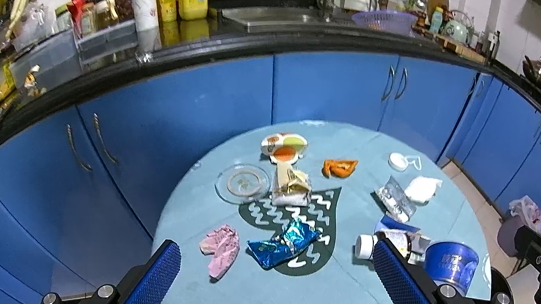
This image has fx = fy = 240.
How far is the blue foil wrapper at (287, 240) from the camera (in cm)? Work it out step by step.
Physical size ≈ 8.2 cm
Opposite edges: (254, 259), (312, 227)
Size in pixels = √((312 - 254)² + (259 - 227)²) = 66 px
Distance from the camera = focal length × physical size / size in pixels = 240 × 8.2 / 66 = 29.8 cm
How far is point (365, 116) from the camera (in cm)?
61.2
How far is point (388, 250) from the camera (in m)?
0.095
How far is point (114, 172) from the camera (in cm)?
39.8
